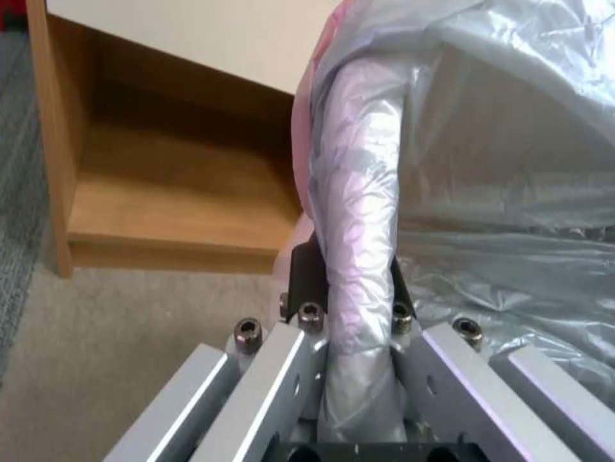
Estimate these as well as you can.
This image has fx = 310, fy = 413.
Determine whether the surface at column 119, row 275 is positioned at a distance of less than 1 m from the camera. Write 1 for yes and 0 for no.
1

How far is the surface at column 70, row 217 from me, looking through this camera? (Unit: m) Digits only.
0.399

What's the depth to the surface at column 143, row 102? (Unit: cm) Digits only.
57.9

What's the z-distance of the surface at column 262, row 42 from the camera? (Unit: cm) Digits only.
32.5

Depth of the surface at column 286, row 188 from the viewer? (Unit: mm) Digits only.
626

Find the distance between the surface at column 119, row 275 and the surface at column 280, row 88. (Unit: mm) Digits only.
312

